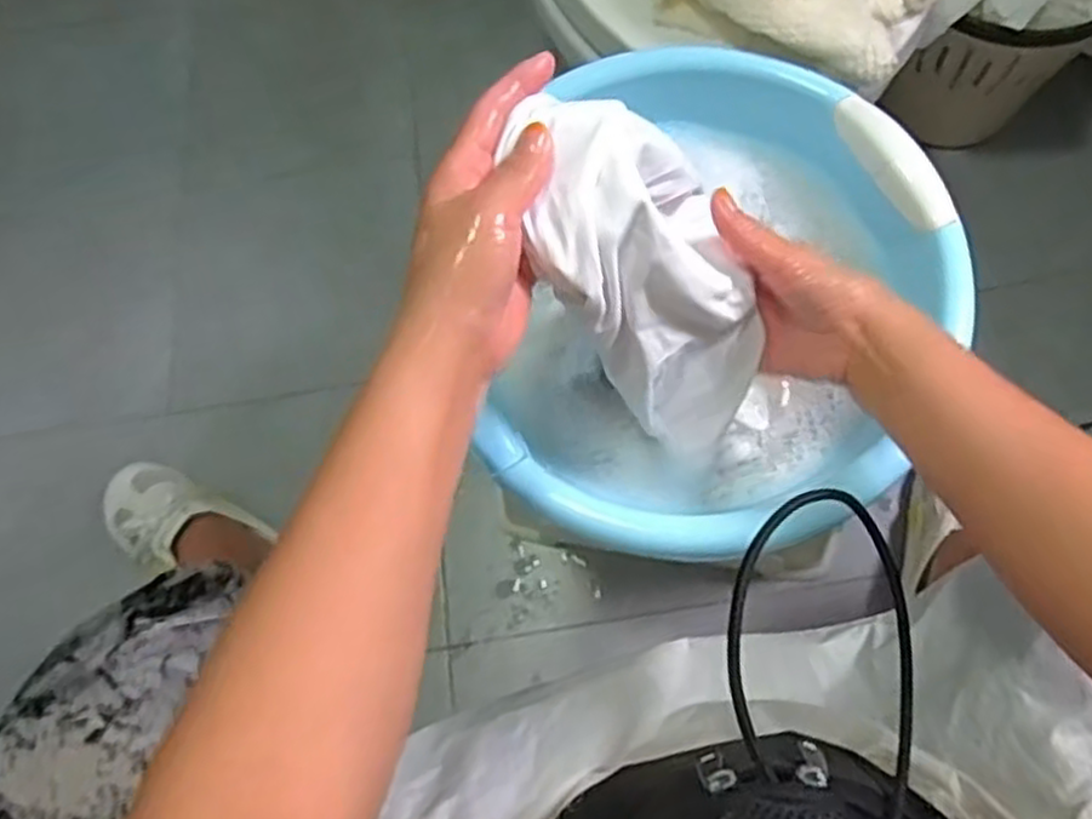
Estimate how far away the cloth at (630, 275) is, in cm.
46.4
